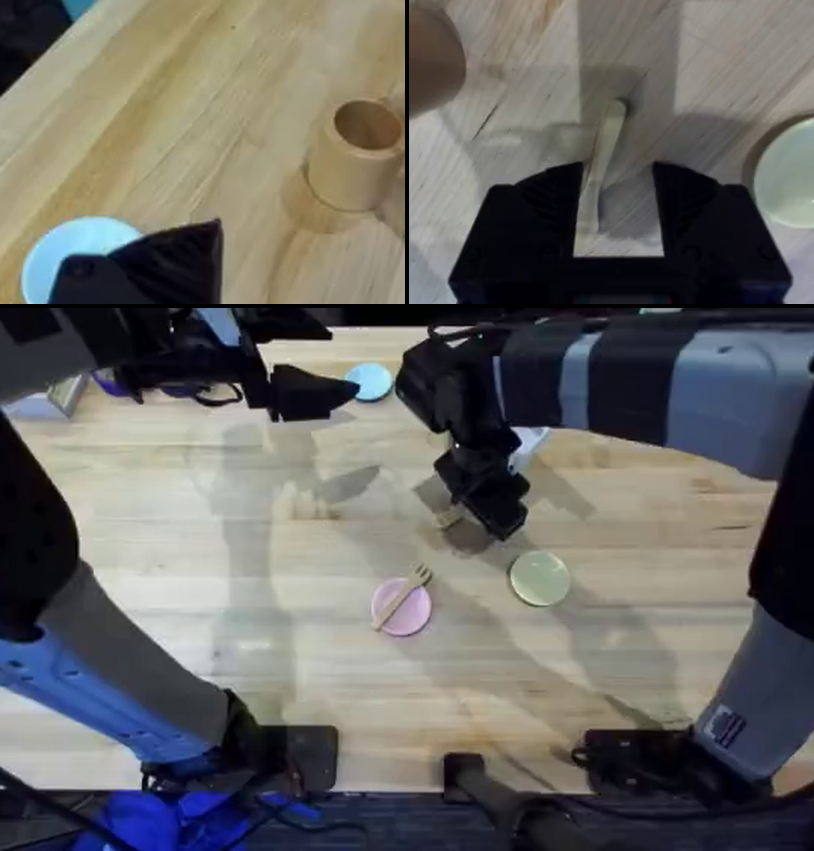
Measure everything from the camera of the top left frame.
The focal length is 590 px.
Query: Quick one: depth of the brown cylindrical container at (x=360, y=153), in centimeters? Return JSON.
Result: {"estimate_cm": 36.3}
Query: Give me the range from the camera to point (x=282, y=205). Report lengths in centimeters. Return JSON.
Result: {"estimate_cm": 40.7}
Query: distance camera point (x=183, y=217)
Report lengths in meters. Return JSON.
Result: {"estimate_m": 0.398}
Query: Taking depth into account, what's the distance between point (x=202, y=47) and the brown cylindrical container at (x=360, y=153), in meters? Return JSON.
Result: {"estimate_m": 0.198}
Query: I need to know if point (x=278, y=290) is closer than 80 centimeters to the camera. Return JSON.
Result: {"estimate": true}
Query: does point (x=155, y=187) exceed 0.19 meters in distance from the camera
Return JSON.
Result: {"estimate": true}
